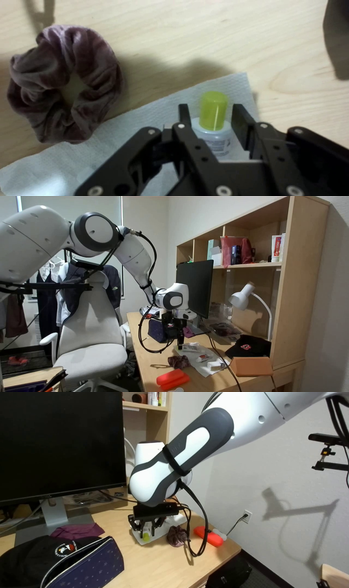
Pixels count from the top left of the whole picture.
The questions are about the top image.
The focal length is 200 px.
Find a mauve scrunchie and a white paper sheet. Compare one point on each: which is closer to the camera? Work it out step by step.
Mauve scrunchie: pixel (54, 73), depth ≈ 14.2 cm
White paper sheet: pixel (114, 140), depth ≈ 19.9 cm
Depths: 14.2 < 19.9
Answer: mauve scrunchie
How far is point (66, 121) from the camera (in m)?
0.171
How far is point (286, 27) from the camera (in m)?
0.164
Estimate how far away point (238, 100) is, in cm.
17.5
